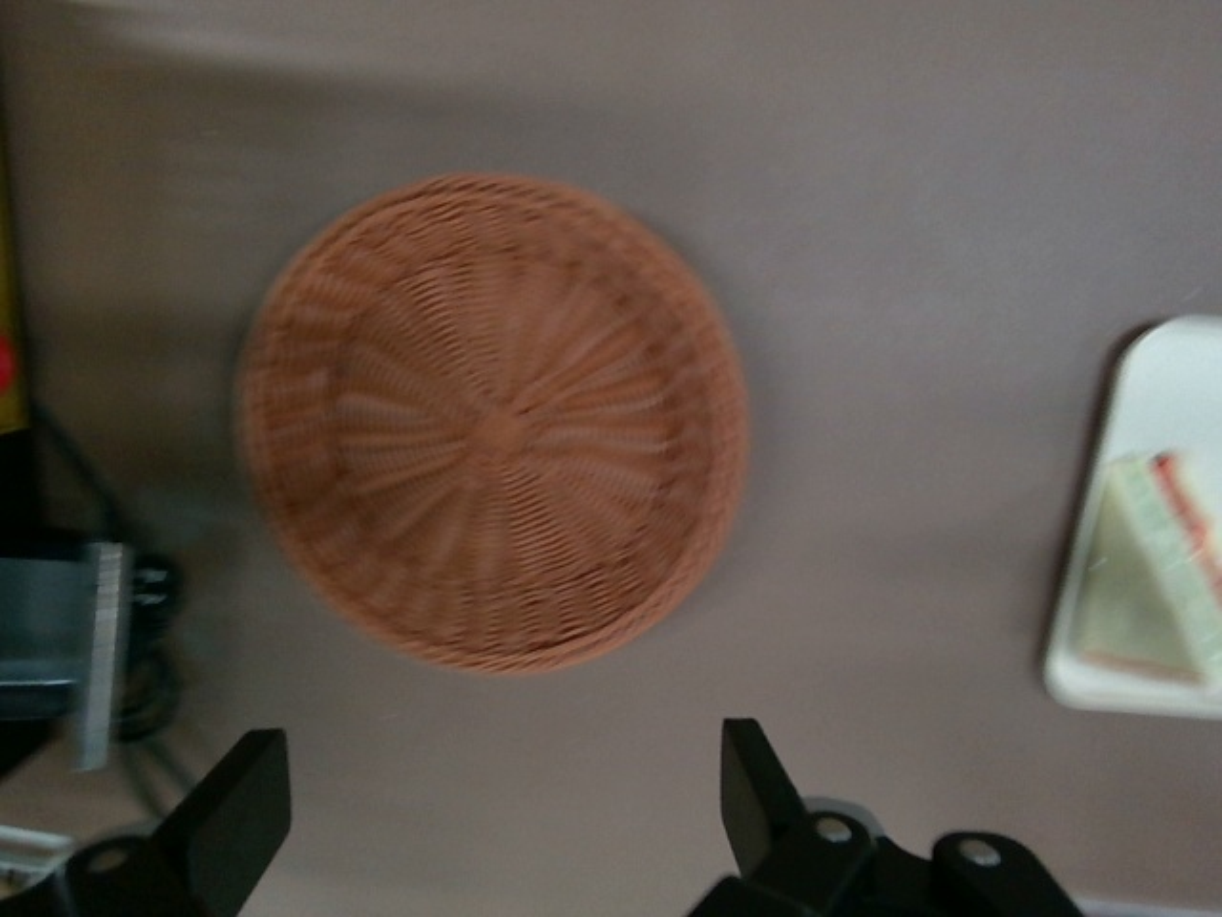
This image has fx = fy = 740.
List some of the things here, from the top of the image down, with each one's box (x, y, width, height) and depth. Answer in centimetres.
- brown wicker basket: [239, 174, 508, 498], 46.9 cm
- white plastic tray: [1044, 315, 178, 403], 45.6 cm

